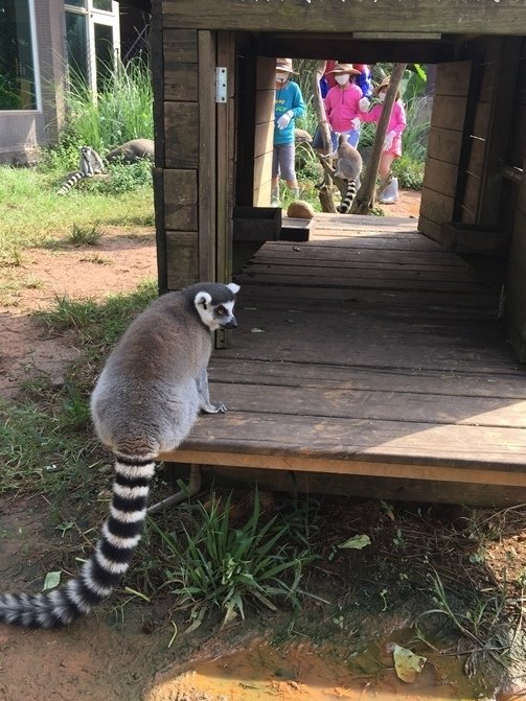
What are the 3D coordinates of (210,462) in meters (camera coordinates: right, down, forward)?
(-0.21, 0.46, 2.93)

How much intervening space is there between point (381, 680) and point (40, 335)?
371cm

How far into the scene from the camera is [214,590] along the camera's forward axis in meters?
2.92

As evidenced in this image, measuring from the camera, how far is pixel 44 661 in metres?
2.65

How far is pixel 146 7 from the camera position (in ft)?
13.2

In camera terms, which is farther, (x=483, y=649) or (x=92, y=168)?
(x=92, y=168)

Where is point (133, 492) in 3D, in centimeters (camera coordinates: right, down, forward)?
(-47, 52, 260)

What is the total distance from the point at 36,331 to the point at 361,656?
3.69 m

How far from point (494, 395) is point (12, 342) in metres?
3.51

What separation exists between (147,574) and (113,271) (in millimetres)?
4626

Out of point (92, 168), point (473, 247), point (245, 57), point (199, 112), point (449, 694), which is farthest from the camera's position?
point (92, 168)

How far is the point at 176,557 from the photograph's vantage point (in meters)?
3.07

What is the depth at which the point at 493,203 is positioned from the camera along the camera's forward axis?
18.3 ft

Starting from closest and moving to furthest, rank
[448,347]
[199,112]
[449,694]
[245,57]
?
1. [449,694]
2. [199,112]
3. [448,347]
4. [245,57]

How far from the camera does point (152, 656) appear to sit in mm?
2706

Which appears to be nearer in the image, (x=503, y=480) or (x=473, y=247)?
(x=503, y=480)

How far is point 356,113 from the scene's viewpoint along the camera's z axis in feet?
35.9

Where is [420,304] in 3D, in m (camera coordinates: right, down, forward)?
(1.07, -0.31, 4.88)

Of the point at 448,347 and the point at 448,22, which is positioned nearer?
the point at 448,22

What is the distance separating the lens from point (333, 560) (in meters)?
3.23

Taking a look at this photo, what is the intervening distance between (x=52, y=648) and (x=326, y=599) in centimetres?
111

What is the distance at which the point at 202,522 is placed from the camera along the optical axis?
3.32 meters

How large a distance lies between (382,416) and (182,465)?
1088 mm
